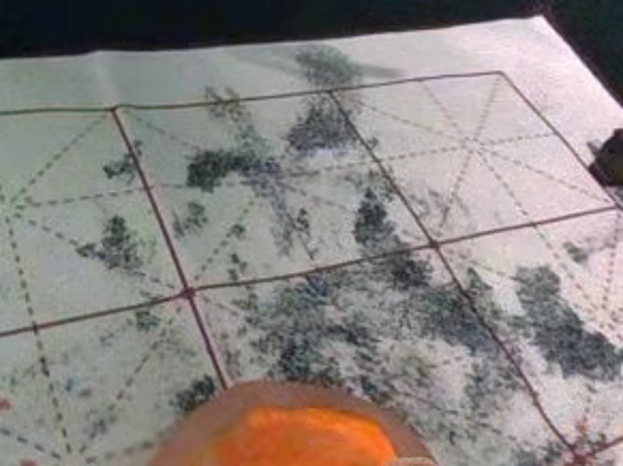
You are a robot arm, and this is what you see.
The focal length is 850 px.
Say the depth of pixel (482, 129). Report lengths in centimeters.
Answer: 38.7
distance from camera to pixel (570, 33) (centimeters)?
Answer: 46.3
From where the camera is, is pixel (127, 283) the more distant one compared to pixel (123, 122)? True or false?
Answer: False.
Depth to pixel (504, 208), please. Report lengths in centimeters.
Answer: 35.0
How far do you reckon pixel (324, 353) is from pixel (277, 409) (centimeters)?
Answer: 4.0
